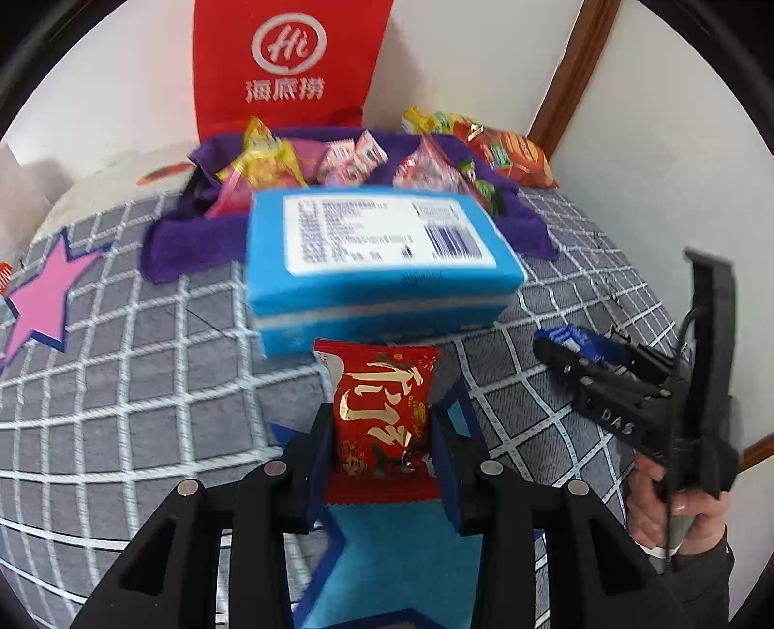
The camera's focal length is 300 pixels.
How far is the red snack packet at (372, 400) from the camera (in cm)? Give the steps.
Actual span ≈ 5.3 cm
Edges: (367, 478), (377, 345)
Span in the image = √((377 - 367)² + (478 - 345)²) = 133 px
Depth = focal length × actual span / span in the image = 300 × 5.3 / 133 = 12.0 cm
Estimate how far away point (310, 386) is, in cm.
15.7
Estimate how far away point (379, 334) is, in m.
0.173
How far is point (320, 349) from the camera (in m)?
0.124
